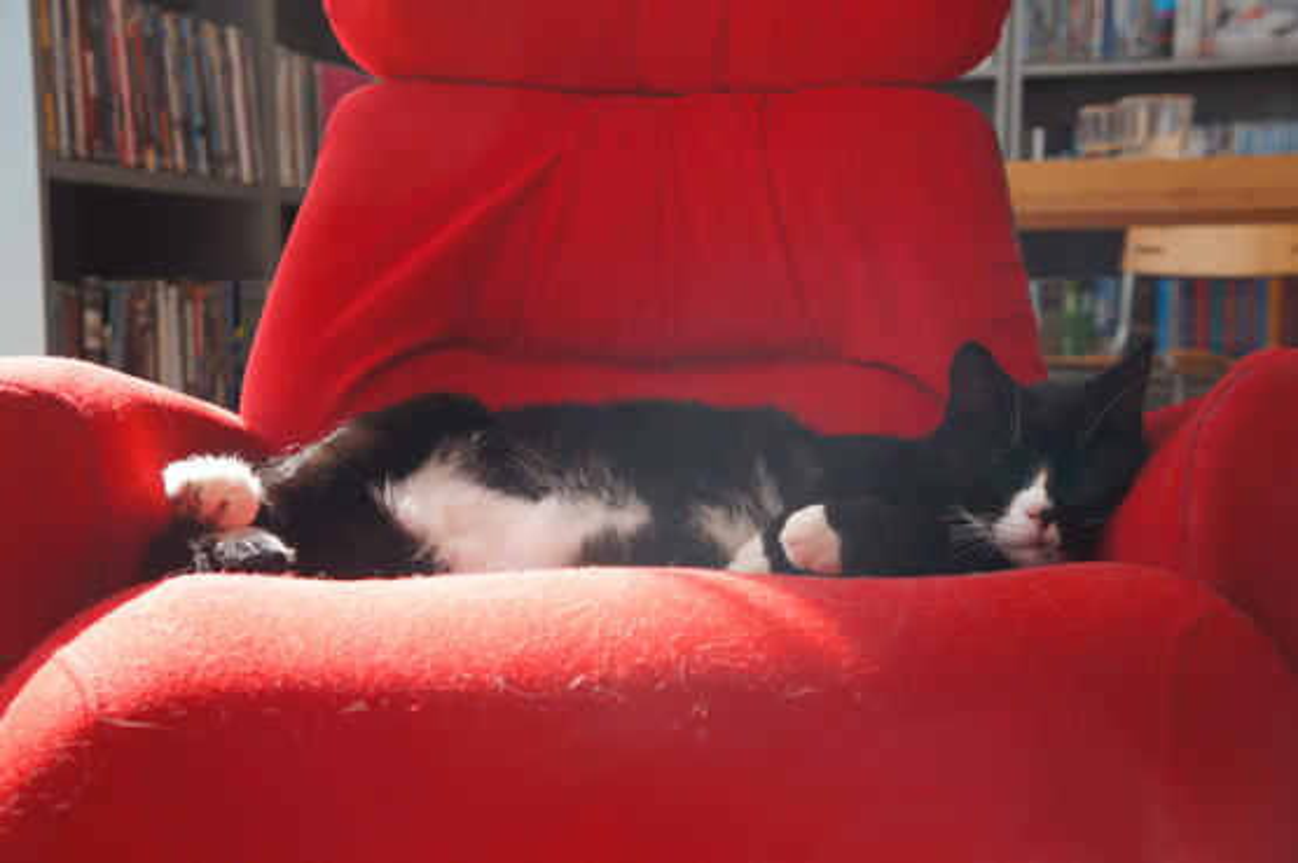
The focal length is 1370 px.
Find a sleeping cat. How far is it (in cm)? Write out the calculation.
Position in the image: (679, 489)
Endpoints: (181, 511), (1142, 461)
Size in pixels = sqrt((1142 - 181)**2 + (511 - 461)**2) = 962 px
Actual size ~ 56.5 cm
Distance = focal length * actual size / size in pixels = 1370 * 56.5 / 962 = 80.5 cm
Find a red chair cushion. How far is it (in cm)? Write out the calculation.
Position in the image: (644, 251)
Endpoints: (279, 272), (1009, 244)
Size in pixels = sqrt((1009 - 279)**2 + (272 - 244)**2) = 731 px
Actual size ~ 49.1 cm
Distance = focal length * actual size / size in pixels = 1370 * 49.1 / 731 = 92.0 cm
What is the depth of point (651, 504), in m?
0.854
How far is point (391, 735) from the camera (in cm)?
53.5
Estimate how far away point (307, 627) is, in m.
0.555
